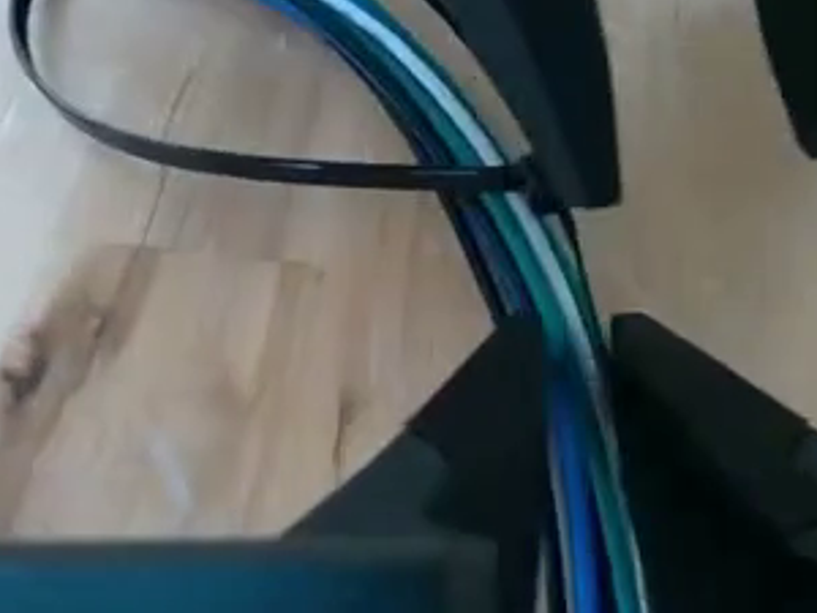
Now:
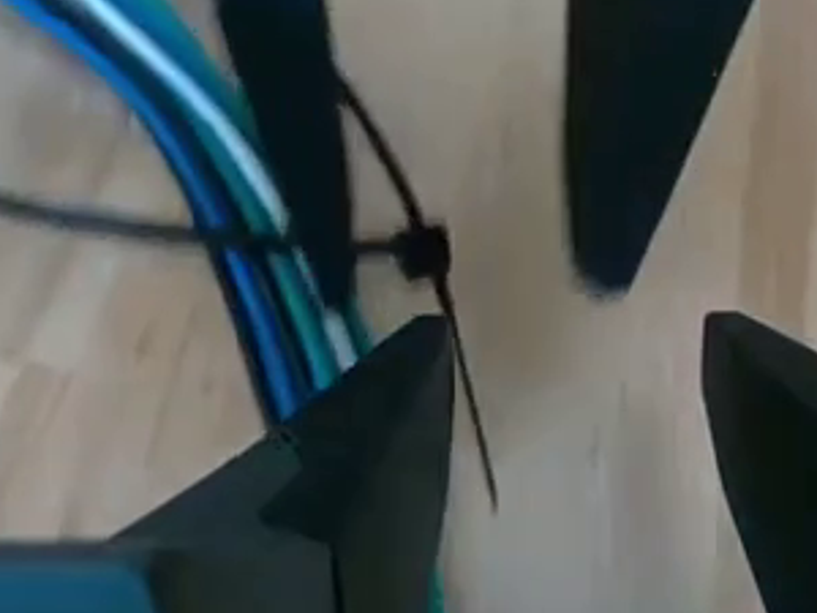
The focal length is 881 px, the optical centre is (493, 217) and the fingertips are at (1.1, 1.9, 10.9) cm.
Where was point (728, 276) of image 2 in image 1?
out of view
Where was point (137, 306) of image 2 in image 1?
[367, 208]
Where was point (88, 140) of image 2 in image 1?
[293, 91]
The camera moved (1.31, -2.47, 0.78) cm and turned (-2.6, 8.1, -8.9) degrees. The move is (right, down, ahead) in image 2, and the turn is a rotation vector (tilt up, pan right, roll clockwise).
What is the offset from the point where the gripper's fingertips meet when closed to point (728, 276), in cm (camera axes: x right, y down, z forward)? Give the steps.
In image 1: out of view, so can't triangulate
Estimated depth ≈ 13.5 cm
Right of the camera = (x - centre x) · depth / focal length = (728 - 493) · 13.5 / 881 = 3.6 cm
Down from the camera = (y - centre y) · depth / focal length = (276 - 217) · 13.5 / 881 = 0.9 cm
Offset = (right, down, depth) - fingertips = (3.6, 0.9, 13.5) - (1.1, 1.9, 10.9) = (2.5, -1.0, 2.6) cm
Would closing now pinch that exact spot? no
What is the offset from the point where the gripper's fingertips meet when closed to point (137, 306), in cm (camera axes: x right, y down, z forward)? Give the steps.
In image 1: (367, 208)
Lens distortion: small
Without the rotation = (367, 208) rotated by (2.6, -8.1, 8.9) degrees = (243, 137)
Parallax in y = 137 - 306 = -169 px
Pixels from centre = 137 - 217 = -80 px
Depth = (focal length · move down - pixels from centre · move ahead) / parallax = (881 · (-2.47) - (-80) · 0.78) / (-169) = (-2176.07 - (-62.4)) / (-169) = -2113.67 / (-169) = 12.5 cm
Right of the camera = (x - centre x) · depth / focal length = (137 - 493) · 12.5 / 881 = -5.1 cm
Down from the camera = (y - centre y) · depth / focal length = (306 - 217) · 12.5 / 881 = 1.3 cm
Offset = (right, down, depth) - fingertips = (-5.1, 1.3, 12.5) - (1.1, 1.9, 10.9) = (-6.2, -0.6, 1.6) cm
Would closing now pinch that exact spot? no
